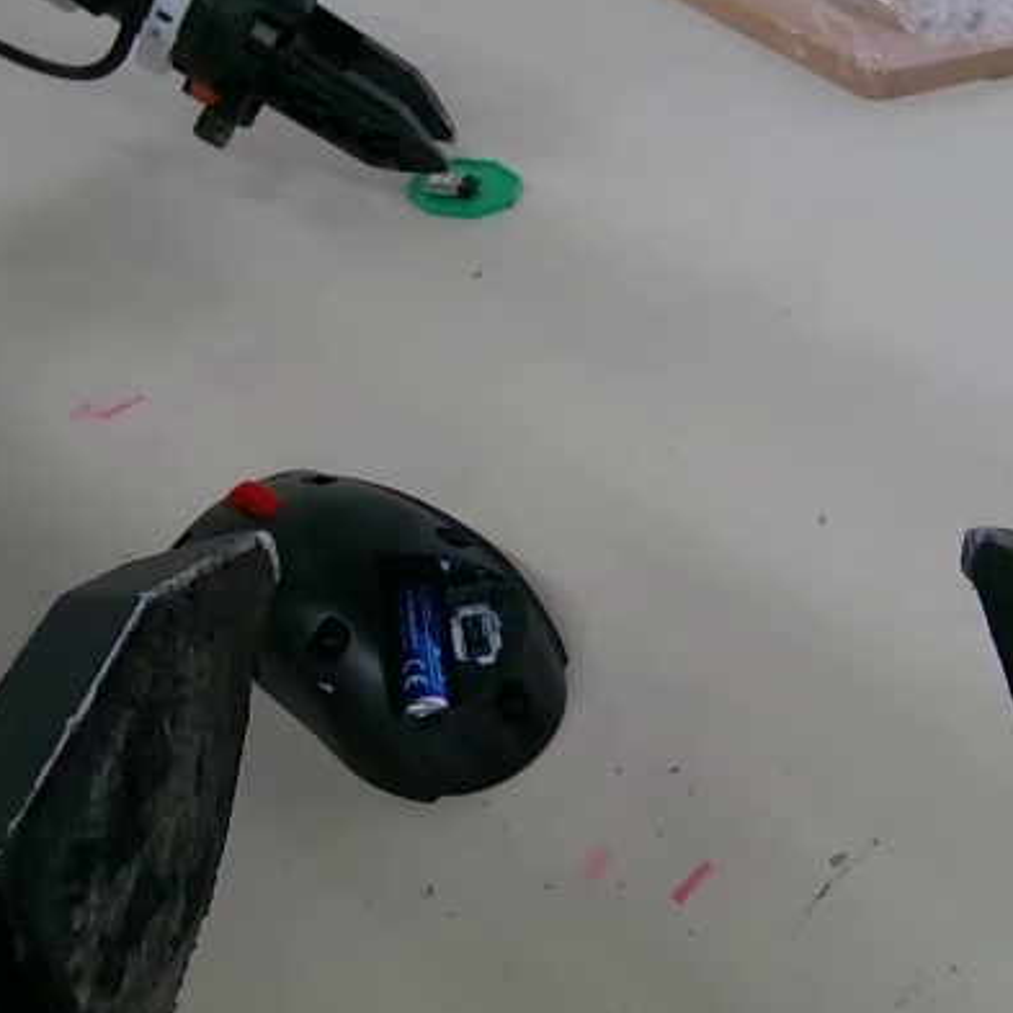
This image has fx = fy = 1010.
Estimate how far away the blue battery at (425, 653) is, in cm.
23.0
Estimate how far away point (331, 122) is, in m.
0.375
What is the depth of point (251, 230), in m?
0.392
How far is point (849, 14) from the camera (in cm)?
52.6
